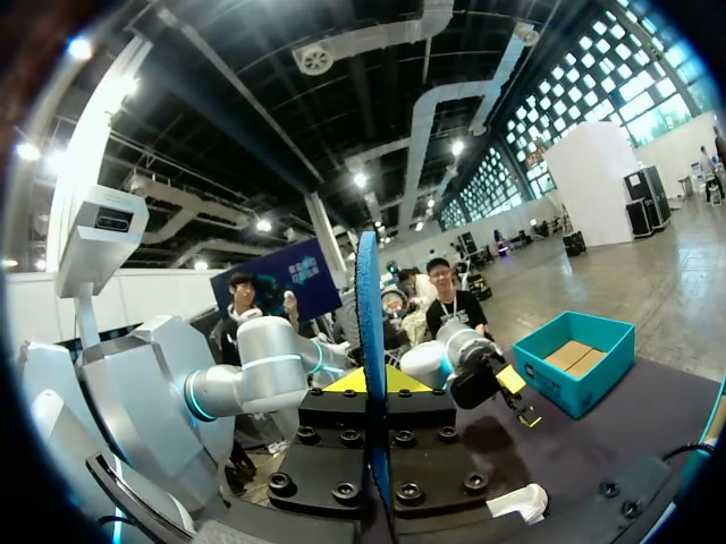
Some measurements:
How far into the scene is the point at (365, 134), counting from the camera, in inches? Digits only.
208.3

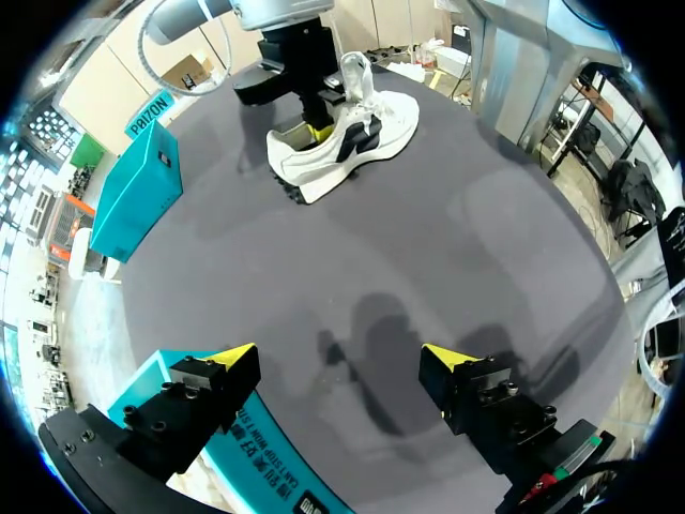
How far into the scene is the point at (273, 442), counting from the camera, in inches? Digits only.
8.5

